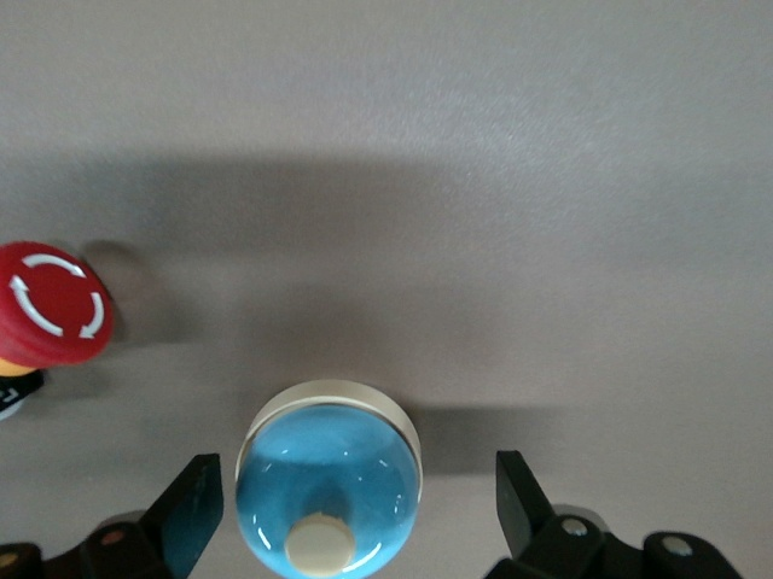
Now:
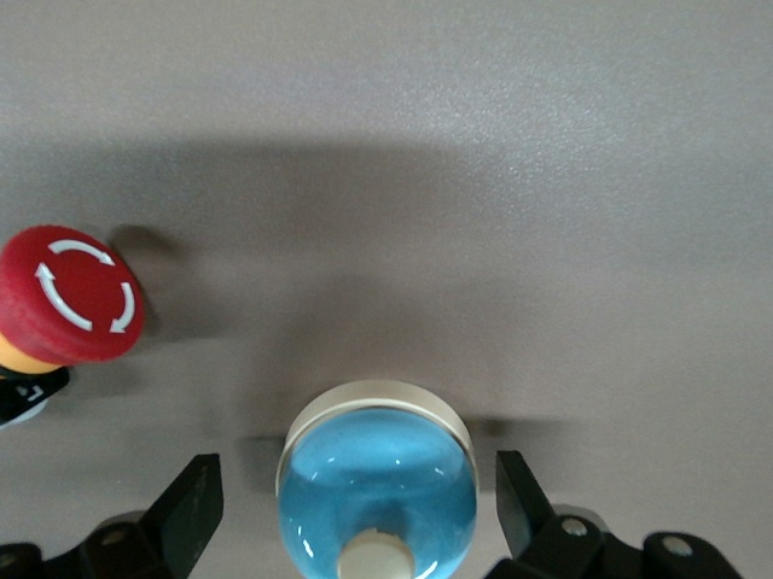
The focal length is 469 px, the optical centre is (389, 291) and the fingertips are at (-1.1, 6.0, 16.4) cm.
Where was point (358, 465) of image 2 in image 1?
[308, 456]
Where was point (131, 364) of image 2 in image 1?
[100, 367]
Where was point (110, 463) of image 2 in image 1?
[83, 461]
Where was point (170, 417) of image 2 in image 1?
[139, 417]
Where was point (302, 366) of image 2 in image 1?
[262, 367]
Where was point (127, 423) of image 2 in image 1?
[98, 423]
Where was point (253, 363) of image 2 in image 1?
[215, 365]
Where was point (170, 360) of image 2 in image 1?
[138, 363]
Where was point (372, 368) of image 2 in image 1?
[327, 368]
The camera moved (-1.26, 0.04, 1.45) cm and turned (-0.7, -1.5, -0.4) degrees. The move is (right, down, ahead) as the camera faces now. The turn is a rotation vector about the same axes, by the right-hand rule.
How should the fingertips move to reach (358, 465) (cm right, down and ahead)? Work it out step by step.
In image 1: (308, 456)
Lens distortion: small
Without the rotation = (308, 456) rotated by (0.7, 1.5, 0.4) degrees = (320, 448)
Parallax in x = 320 - 358 = -38 px
Pixels from centre = 320 - 389 = -69 px
Depth = (focal length * move right - pixels from centre * move ahead) / parallax = (469 * (-1.26) - (-69) * 1.45) / (-38) = (-590.94 - (-100.05)) / (-38) = -490.89 / (-38) = 12.9 cm
Right of the camera = (x - centre x) * depth / focal length = (358 - 389) * 12.9 / 469 = -0.9 cm
Down from the camera = (y - centre y) * depth / focal length = (465 - 291) * 12.9 / 469 = 4.8 cm
From the fingertips = (right, down, depth) - fingertips = (-0.9, 4.8, 12.9) - (-1.1, 6.0, 16.4) = (0.2, -1.2, -3.5) cm
If I closed now, would that point be between the fingertips? maybe
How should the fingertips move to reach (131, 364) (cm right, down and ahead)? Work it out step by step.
In image 1: (100, 367)
Lens distortion: small
Without the rotation = (100, 367) rotated by (0.7, 1.5, 0.4) degrees = (117, 358)
Parallax in x = 117 - 131 = -14 px
Pixels from centre = 117 - 389 = -272 px
Depth = (focal length * move right - pixels from centre * move ahead) / parallax = (469 * (-1.26) - (-272) * 1.45) / (-14) = (-590.94 - (-394.4)) / (-14) = -196.54 / (-14) = 14.0 cm
Right of the camera = (x - centre x) * depth / focal length = (131 - 389) * 14.0 / 469 = -7.7 cm
Down from the camera = (y - centre y) * depth / focal length = (364 - 291) * 14.0 / 469 = 2.2 cm
From the fingertips = (right, down, depth) - fingertips = (-7.7, 2.2, 14.0) - (-1.1, 6.0, 16.4) = (-6.6, -3.8, -2.4) cm
If I closed now, would that point be between the fingertips? no
